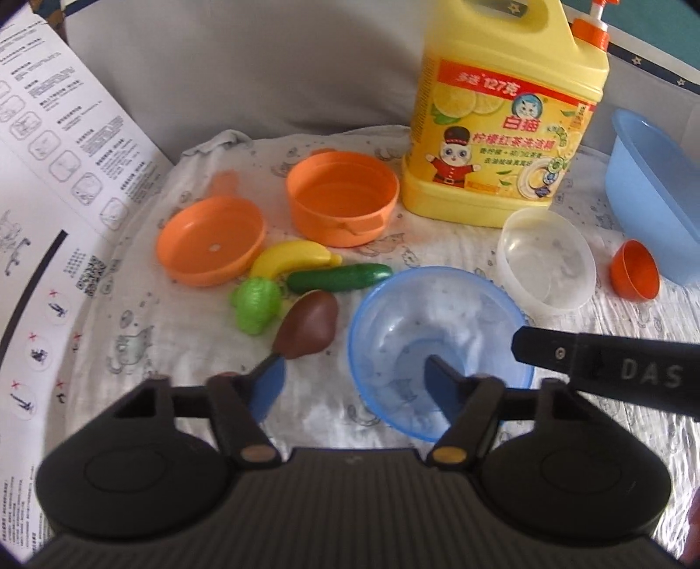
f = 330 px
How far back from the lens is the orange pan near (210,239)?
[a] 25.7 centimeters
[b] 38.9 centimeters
a
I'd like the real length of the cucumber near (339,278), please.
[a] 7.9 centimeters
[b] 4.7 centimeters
a
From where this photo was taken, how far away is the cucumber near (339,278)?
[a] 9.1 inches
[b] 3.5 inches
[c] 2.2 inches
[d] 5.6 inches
a
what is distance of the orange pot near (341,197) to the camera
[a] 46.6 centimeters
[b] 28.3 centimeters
b
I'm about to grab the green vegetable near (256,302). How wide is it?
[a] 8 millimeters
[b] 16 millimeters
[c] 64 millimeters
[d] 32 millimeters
d
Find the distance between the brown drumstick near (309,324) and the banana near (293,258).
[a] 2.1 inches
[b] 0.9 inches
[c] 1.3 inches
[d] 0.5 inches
a
